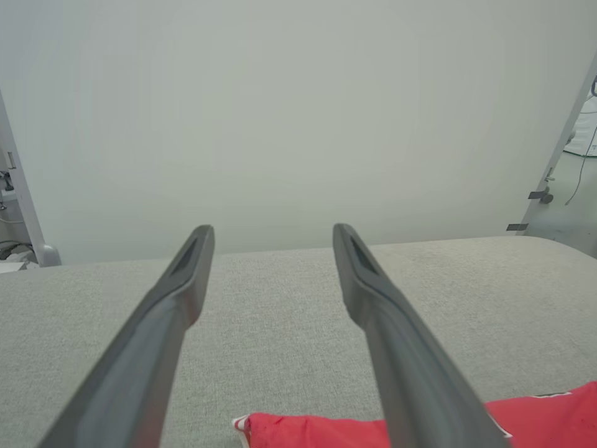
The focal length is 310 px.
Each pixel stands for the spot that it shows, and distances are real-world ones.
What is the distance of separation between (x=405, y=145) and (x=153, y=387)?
70.5 cm

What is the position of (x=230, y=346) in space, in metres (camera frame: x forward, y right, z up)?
(0.307, -0.069, -0.125)

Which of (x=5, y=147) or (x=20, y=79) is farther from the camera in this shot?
(x=5, y=147)

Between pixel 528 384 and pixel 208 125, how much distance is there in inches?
23.14

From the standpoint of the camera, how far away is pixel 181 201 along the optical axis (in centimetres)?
63.9

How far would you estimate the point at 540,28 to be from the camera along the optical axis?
616 mm

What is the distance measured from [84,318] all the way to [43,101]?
1.430ft

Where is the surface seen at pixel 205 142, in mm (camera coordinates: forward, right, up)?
(588, -186, 165)

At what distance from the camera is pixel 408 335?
71mm

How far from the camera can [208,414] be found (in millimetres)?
247

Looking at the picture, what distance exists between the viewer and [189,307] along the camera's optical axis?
7.9cm

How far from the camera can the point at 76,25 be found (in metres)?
0.444

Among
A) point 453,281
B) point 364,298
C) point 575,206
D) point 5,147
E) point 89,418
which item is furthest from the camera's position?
point 575,206

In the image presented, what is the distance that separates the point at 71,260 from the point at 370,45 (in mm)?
789

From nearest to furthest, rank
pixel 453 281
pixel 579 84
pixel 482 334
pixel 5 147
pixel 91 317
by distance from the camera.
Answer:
pixel 91 317
pixel 482 334
pixel 453 281
pixel 5 147
pixel 579 84

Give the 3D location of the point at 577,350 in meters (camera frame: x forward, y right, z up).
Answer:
(0.364, 0.310, -0.141)

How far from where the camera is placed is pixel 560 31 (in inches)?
24.69

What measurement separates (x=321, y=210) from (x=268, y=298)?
1.240ft

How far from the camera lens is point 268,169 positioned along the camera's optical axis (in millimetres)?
644

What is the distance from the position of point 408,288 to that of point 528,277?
0.213 metres

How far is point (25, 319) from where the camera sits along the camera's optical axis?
0.305 m

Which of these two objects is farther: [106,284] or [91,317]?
[106,284]

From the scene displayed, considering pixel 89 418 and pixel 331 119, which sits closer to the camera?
pixel 89 418
